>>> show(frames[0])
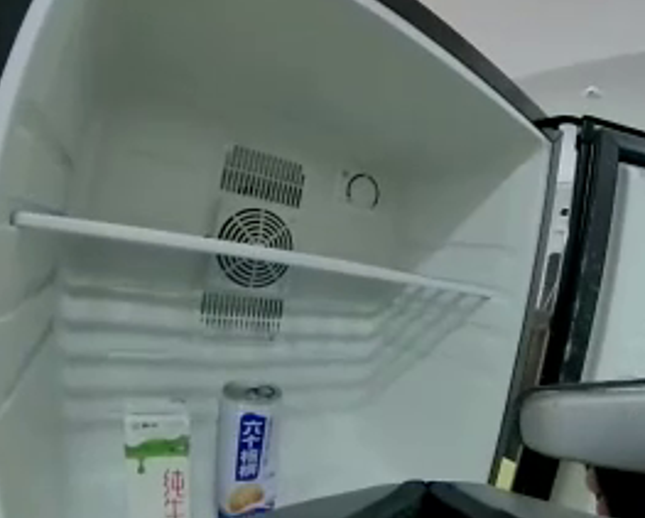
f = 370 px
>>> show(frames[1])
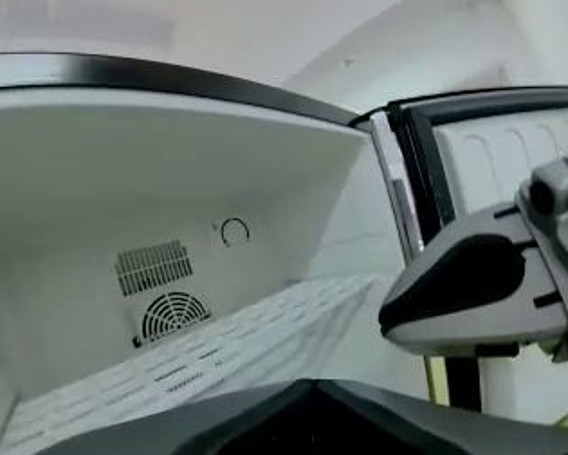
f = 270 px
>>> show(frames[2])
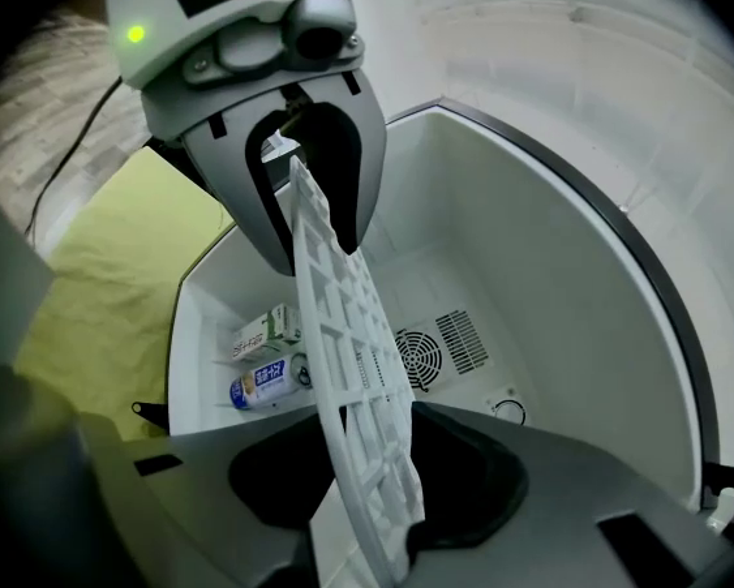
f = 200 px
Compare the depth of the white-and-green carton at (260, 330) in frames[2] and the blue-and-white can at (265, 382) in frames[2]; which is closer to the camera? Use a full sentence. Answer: In the depth comparison of the white-and-green carton at (260, 330) in frames[2] and the blue-and-white can at (265, 382) in frames[2], the closer one is the blue-and-white can.
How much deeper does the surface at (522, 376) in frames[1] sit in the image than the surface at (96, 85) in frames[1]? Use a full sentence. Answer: Measured from the camera, the surface at (522, 376) in frames[1] sits behind the surface at (96, 85) in frames[1] by 103 mm.
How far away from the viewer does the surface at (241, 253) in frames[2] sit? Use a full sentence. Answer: The surface at (241, 253) in frames[2] sits 244 mm from the camera.
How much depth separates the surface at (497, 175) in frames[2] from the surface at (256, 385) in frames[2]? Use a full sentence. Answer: The range offset of the surface at (256, 385) in frames[2] beyond the surface at (497, 175) in frames[2] is 98 mm.
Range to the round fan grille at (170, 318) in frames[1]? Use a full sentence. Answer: The round fan grille at (170, 318) in frames[1] appears at a camera distance of 296 mm.
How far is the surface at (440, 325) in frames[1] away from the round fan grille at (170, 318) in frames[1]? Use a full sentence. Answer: Between the surface at (440, 325) in frames[1] and the round fan grille at (170, 318) in frames[1], the distance is 279 mm.
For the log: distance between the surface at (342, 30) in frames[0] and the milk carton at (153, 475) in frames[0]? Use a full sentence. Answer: The straight-line distance between the surface at (342, 30) in frames[0] and the milk carton at (153, 475) in frames[0] is 333 mm.
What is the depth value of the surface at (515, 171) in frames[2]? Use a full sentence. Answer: The surface at (515, 171) in frames[2] lies at roughly 107 mm from the camera.
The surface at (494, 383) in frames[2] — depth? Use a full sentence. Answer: Along the camera's viewing axis, the surface at (494, 383) in frames[2] is 217 mm out.
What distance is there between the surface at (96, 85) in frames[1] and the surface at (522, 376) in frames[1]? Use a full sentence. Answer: A straight line from the surface at (96, 85) in frames[1] to the surface at (522, 376) in frames[1] would be 429 mm long.
